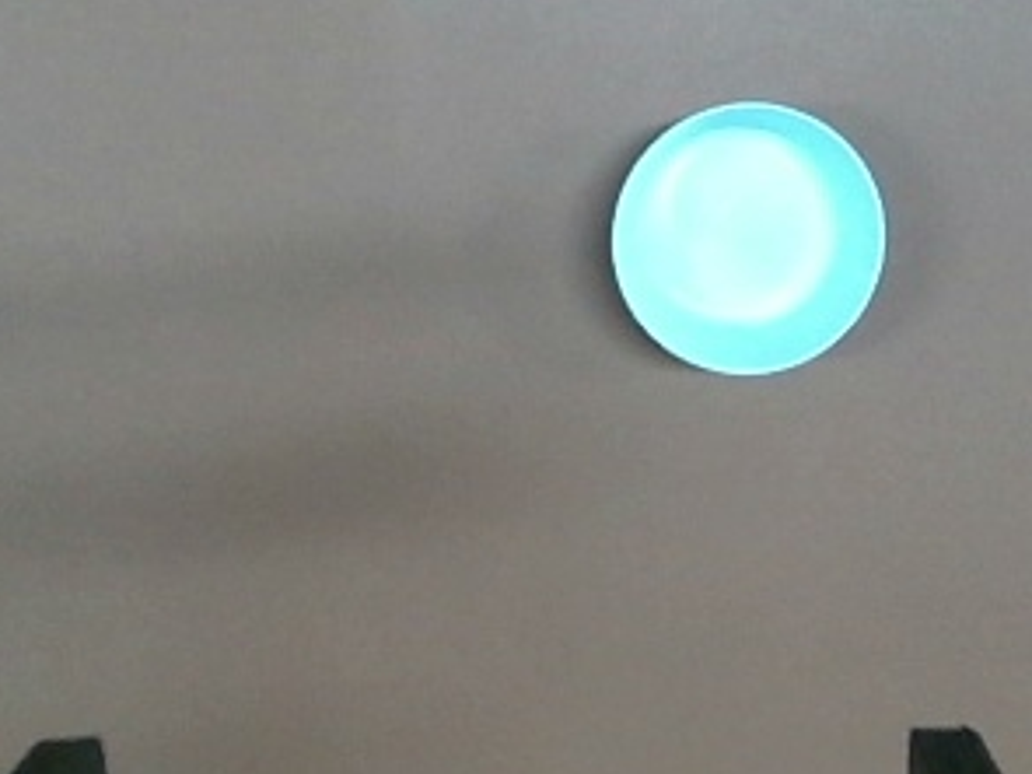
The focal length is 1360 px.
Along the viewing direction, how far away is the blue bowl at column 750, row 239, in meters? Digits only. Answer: 0.620
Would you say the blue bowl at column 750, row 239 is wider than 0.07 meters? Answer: yep
